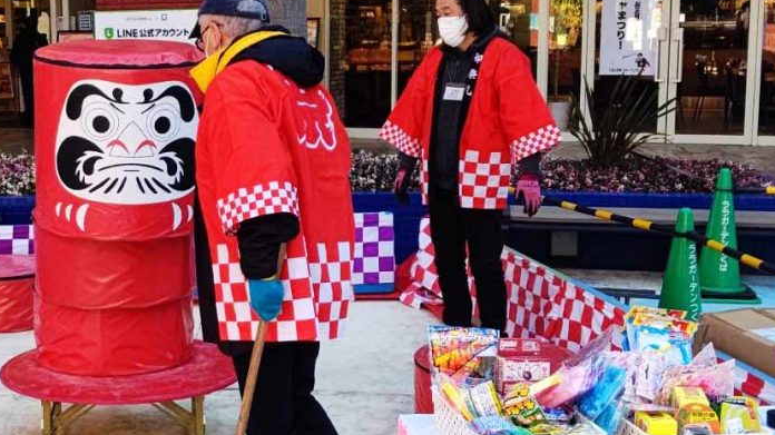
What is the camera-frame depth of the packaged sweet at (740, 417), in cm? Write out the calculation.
Edge pixels: (718, 415), (759, 415)
Physical size across the line of sight ≈ 8.8 cm
Size in pixels = 759 − 718 = 41 px
Focal length ≈ 1180 px
Depth = focal length × physical size / size in pixels = 1180 × 8.8 / 41 = 253.3 cm
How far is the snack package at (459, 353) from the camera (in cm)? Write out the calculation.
Edge pixels: (427, 351), (498, 351)
Physical size across the line of sight ≈ 17.7 cm
Size in pixels = 498 − 427 = 71 px
Depth = focal length × physical size / size in pixels = 1180 × 17.7 / 71 = 294.2 cm
